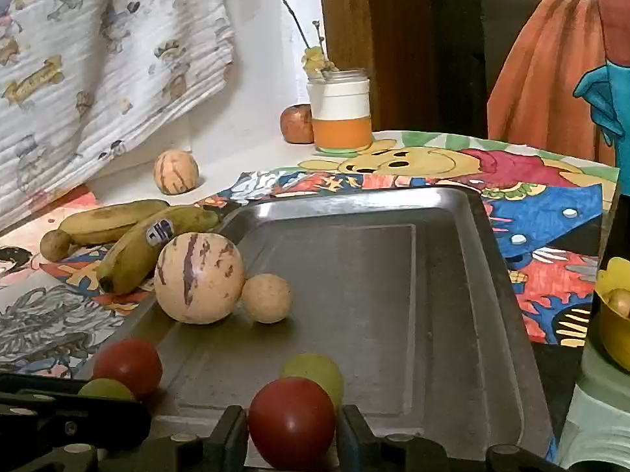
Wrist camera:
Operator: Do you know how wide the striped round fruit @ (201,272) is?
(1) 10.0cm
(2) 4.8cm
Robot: (2)
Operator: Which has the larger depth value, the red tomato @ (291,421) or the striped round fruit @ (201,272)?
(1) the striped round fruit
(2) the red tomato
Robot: (1)
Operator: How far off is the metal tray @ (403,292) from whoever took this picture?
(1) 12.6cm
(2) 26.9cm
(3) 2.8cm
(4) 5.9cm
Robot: (2)
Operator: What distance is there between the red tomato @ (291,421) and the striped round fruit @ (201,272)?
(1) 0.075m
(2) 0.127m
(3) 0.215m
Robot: (2)
